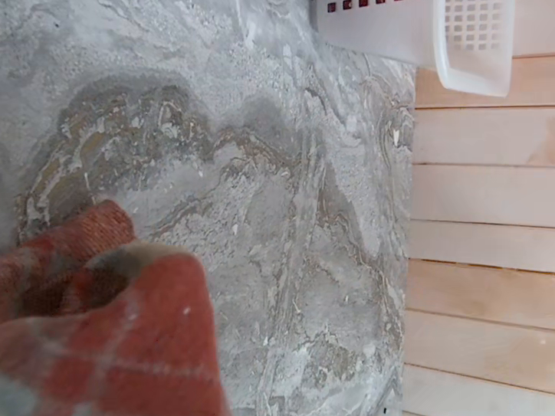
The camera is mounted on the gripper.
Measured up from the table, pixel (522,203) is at 122 millimeters.
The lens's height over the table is 178 millimeters.
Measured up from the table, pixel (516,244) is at 118 millimeters.
